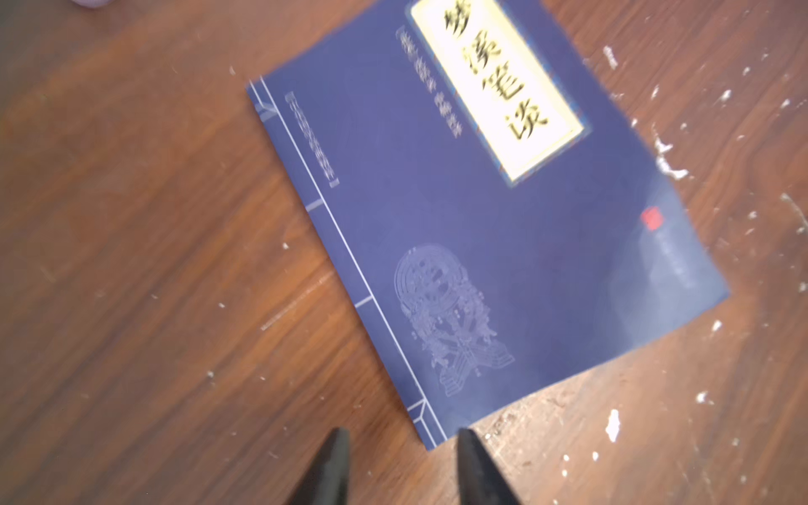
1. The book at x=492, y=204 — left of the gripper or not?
no
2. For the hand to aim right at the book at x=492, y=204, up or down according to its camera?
up
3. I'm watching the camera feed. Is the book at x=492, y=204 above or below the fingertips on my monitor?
above
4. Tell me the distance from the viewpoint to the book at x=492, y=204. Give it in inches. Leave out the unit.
5.2
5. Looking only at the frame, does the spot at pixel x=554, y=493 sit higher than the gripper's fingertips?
no
